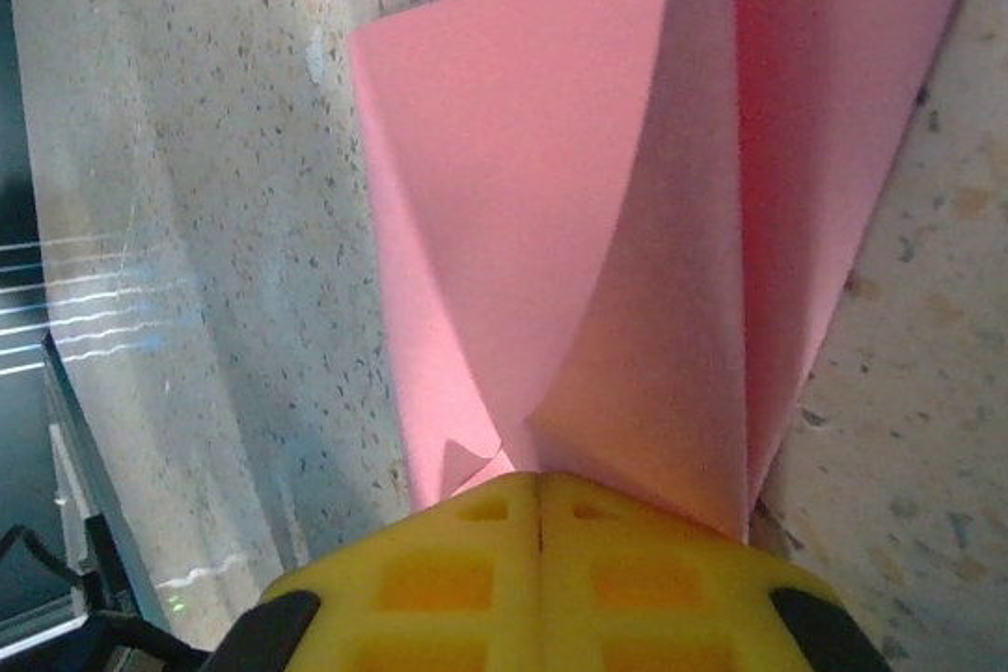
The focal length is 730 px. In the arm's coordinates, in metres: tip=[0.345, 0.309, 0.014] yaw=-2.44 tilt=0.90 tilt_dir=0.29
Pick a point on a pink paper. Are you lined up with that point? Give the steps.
Pink paper: at (563, 196)
Spot straight below the gripper: (570, 498)
Offset right in the image ≈ 0.000 m
Offset up in the image ≈ 0.040 m
Image right, in the arm's axes = (cos(yaw), sin(yaw)) = (cos(-2.44), sin(-2.44)) = (-0.764, -0.645)
Image up, in the arm's axes = (-sin(yaw), cos(yaw)) = (0.645, -0.764)
Move = offset right × image right + offset up × image up = 0.000 × (-0.764, -0.645) + 0.040 × (0.645, -0.764) = (0.026, -0.031) m
Target = tip + move = (0.345, 0.309) + (0.026, -0.031) = (0.371, 0.278) m
Distance to move = √(0.026² + (-0.031)²) = 0.040 m
Lined up (within 0.02 m)? 0.040 ≥ 0.02, so no
